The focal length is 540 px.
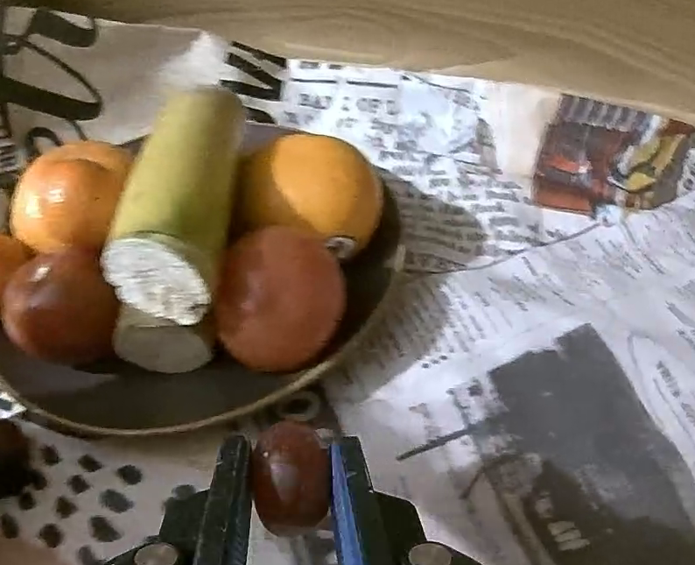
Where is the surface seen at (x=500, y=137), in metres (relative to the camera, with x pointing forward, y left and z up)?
(0.308, -0.092, 0.087)

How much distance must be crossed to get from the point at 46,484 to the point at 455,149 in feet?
0.905

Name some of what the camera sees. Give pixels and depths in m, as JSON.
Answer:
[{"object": "dark brown plate", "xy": [160, 397], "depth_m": 0.175}]

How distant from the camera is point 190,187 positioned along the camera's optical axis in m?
0.161

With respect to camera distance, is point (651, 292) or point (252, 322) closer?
point (252, 322)

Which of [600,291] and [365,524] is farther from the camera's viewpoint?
[600,291]

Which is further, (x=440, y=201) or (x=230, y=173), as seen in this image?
(x=440, y=201)

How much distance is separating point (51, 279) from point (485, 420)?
0.159m

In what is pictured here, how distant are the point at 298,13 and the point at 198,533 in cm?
30.6

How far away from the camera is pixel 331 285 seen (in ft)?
0.568

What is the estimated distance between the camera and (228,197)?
176mm

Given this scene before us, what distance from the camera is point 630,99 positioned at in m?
0.283

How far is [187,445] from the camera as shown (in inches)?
6.70

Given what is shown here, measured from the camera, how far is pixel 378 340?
0.206 m

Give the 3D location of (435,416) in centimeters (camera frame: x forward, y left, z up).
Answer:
(18.3, -3.1, -4.6)

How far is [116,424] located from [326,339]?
0.075 metres

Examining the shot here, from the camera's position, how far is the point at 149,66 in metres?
0.295

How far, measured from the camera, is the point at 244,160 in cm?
21.0
